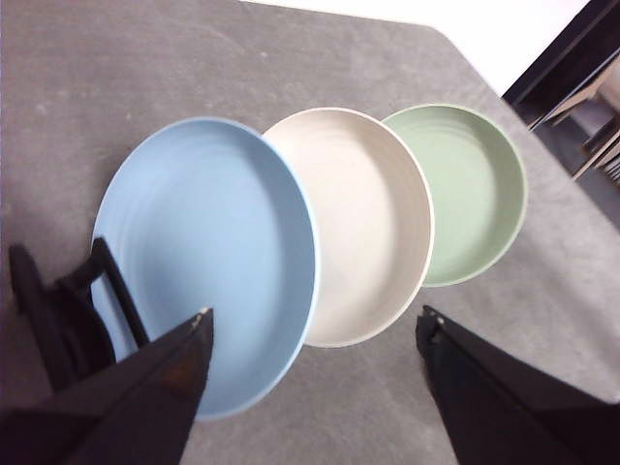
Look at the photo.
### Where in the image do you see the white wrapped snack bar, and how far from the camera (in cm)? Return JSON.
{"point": null, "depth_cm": null}

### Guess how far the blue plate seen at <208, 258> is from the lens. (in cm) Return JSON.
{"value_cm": 33.2}

